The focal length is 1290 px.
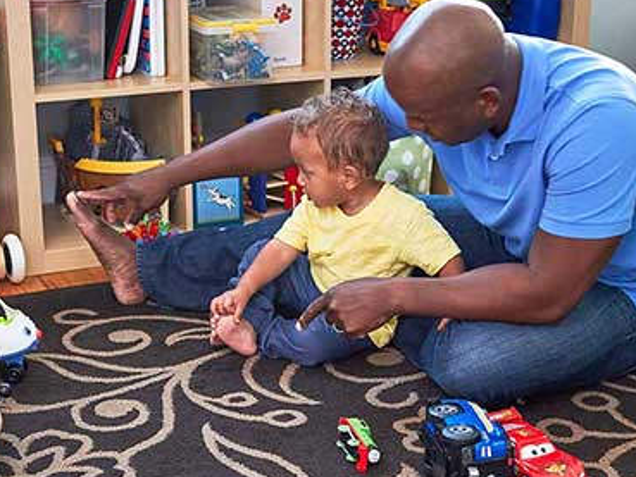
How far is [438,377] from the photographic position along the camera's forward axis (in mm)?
2321

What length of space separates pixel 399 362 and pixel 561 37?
4.70 ft

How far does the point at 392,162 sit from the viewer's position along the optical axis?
315 centimetres

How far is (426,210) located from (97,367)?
0.70 meters

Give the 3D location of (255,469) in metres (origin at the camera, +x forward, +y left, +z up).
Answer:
(2.08, 0.10, -0.38)

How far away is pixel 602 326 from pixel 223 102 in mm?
1568

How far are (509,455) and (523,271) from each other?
0.36 meters

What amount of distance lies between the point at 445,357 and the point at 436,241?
0.22m

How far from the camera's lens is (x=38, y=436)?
2188 mm

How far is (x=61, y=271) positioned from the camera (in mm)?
3045

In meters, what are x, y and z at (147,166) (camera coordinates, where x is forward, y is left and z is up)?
(3.03, 0.40, 0.17)

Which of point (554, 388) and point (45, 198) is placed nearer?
point (554, 388)

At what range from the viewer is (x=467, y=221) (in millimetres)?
2590

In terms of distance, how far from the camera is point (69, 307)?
279 centimetres

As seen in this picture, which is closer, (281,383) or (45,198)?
(281,383)

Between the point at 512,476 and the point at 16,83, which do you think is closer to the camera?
the point at 512,476

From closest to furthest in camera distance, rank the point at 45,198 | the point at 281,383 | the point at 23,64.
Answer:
the point at 281,383 → the point at 23,64 → the point at 45,198

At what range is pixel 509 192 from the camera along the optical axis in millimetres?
2317

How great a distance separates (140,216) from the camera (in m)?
2.63

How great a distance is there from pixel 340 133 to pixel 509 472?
2.35 ft

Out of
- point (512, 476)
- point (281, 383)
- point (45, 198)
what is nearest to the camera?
point (512, 476)

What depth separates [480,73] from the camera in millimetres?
2102

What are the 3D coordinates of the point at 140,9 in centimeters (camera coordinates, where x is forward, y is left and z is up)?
(308, 42, 54)
